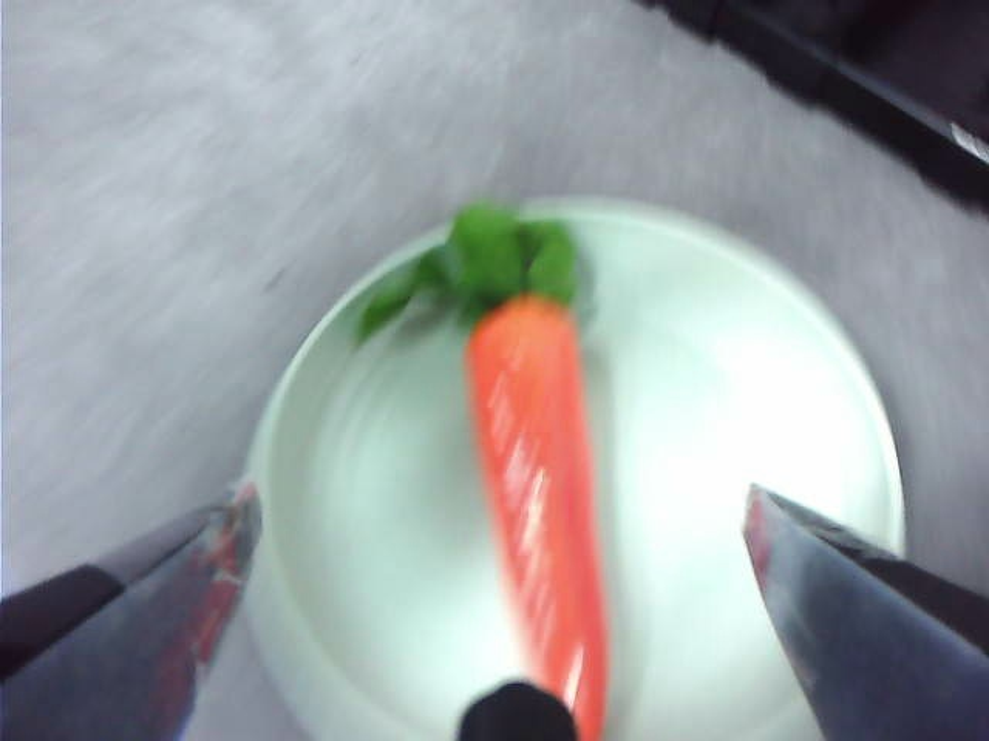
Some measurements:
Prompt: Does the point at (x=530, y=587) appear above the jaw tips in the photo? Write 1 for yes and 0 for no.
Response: 0

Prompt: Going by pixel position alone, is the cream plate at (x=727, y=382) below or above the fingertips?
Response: above

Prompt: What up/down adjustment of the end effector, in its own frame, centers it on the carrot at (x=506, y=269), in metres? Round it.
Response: up: 0.02 metres

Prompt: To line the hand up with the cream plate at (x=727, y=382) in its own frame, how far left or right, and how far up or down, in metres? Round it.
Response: right: 0.08 metres, then down: 0.02 metres

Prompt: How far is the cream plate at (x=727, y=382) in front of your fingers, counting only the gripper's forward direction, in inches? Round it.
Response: 4 inches

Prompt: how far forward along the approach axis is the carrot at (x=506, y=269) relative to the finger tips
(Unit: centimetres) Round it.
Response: 11 centimetres

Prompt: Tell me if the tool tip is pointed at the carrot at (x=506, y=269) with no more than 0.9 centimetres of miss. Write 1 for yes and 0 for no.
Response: 0

